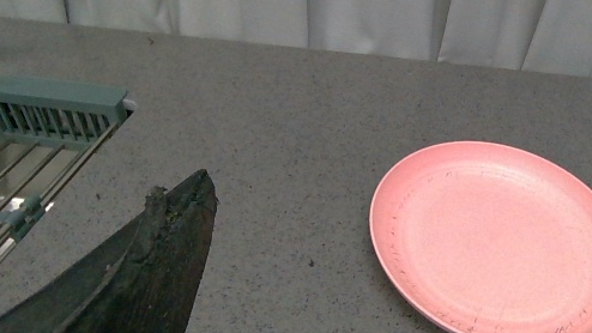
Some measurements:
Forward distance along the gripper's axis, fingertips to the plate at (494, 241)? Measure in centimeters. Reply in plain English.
In the gripper's forward direction, the gap from the tips to the plate at (494, 241) measures 23.5 centimeters.
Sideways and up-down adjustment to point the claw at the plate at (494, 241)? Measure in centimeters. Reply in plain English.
For the TCP to aim directly at the plate at (494, 241), the required in-plane correction is 10.9 centimeters to the right and 26.6 centimeters down.
